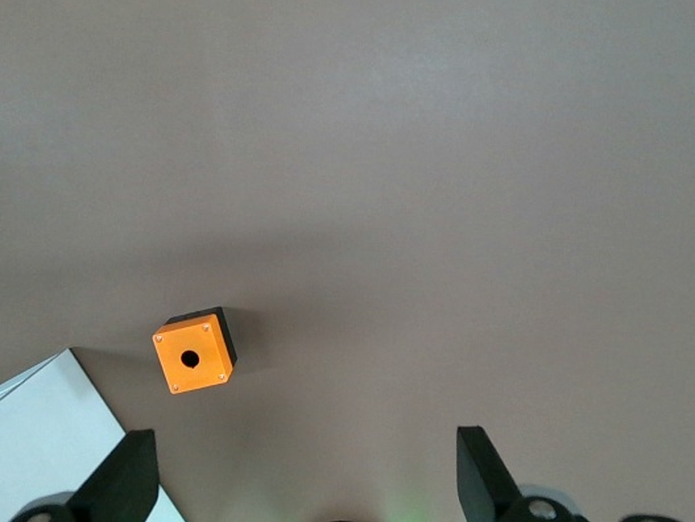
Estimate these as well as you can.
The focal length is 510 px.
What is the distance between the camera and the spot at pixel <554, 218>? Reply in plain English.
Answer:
The spot at pixel <554, 218> appears at a camera distance of 628 millimeters.
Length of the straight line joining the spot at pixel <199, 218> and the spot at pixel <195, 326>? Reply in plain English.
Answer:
In the real scene, the spot at pixel <199, 218> and the spot at pixel <195, 326> are separated by 133 millimeters, point to point.
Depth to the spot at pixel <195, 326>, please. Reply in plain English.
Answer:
The spot at pixel <195, 326> is at a depth of 592 millimeters.
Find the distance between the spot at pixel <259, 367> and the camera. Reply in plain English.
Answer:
The spot at pixel <259, 367> appears at a camera distance of 670 millimeters.
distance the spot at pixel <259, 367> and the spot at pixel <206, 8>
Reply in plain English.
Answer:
Going straight from the spot at pixel <259, 367> to the spot at pixel <206, 8> covers 441 millimeters.
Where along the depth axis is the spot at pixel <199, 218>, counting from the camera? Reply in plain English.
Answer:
In this image, the depth of the spot at pixel <199, 218> is roughly 625 millimeters.
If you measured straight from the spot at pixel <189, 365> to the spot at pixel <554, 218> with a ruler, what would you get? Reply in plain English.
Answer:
The spot at pixel <189, 365> and the spot at pixel <554, 218> sit about 477 millimeters from each other.
